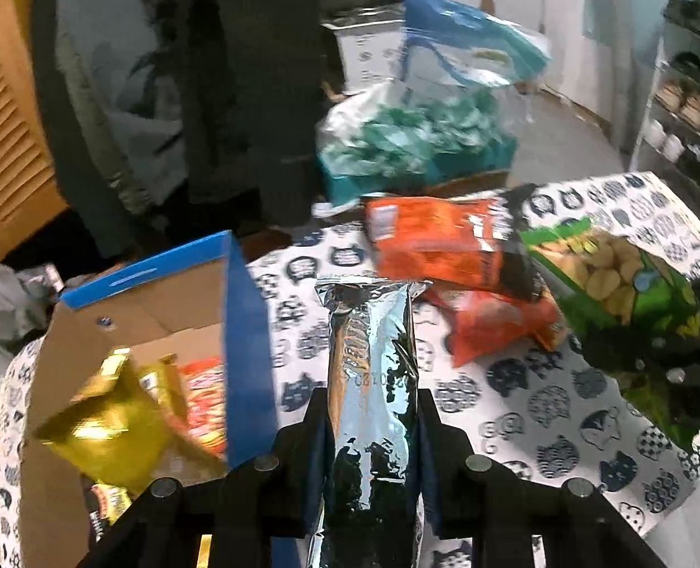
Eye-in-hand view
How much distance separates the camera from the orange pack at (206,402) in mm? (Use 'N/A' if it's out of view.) 246
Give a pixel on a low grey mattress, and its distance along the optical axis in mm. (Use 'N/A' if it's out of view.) N/A
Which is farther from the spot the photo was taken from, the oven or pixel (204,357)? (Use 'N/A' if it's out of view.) N/A
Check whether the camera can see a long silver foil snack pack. yep
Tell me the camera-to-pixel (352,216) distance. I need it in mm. 530
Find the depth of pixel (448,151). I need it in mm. 474
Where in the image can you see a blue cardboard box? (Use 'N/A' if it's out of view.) (242,335)
